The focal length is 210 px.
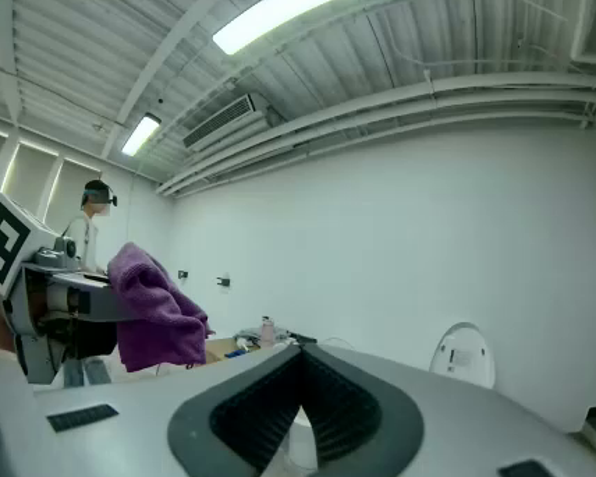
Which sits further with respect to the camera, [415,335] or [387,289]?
[387,289]

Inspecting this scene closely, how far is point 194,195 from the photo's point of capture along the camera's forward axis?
3.99 m

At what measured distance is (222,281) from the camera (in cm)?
272.0

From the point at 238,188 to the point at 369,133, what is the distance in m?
1.98

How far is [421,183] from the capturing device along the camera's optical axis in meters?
1.53

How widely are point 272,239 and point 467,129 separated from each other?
2180 millimetres

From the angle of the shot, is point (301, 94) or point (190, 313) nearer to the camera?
point (190, 313)

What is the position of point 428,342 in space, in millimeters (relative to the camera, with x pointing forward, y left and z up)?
(1243, -917, -728)

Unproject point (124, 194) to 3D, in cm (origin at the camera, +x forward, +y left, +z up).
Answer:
(371.1, 370.8, 95.7)

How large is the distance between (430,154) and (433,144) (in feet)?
0.33

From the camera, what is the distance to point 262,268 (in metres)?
2.34

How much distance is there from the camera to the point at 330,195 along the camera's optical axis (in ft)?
6.66

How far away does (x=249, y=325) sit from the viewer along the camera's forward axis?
88.81 inches

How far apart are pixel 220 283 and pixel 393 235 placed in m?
2.24

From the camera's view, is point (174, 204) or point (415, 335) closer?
point (415, 335)

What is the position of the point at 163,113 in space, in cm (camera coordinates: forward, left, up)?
(229.5, 179.1, 167.3)

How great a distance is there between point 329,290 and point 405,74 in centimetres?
201.1

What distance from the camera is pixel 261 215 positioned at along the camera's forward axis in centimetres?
256.7

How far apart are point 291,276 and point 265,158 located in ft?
5.29

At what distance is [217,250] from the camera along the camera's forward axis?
2.97 meters

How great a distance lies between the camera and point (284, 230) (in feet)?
7.46

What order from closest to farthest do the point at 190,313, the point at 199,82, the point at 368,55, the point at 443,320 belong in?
the point at 190,313 → the point at 443,320 → the point at 368,55 → the point at 199,82

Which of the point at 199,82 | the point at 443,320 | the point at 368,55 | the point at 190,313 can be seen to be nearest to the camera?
the point at 190,313
